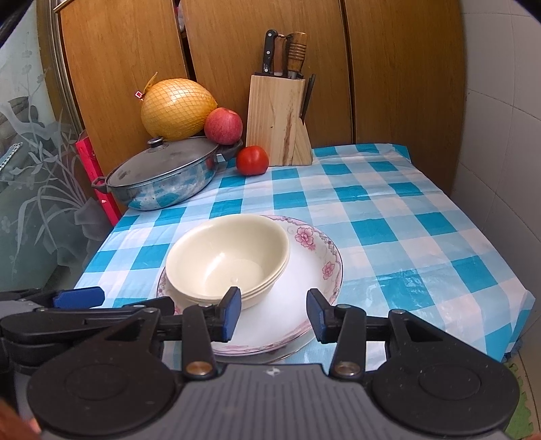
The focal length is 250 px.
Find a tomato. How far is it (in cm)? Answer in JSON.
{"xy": [252, 159], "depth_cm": 50.2}
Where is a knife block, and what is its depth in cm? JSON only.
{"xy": [275, 127], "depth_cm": 50.8}
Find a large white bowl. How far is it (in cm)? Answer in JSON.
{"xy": [243, 251], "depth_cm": 26.7}
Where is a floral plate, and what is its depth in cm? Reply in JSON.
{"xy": [265, 327], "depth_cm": 22.2}
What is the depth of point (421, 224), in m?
0.335
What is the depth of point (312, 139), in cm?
61.2
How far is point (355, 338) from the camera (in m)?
0.071
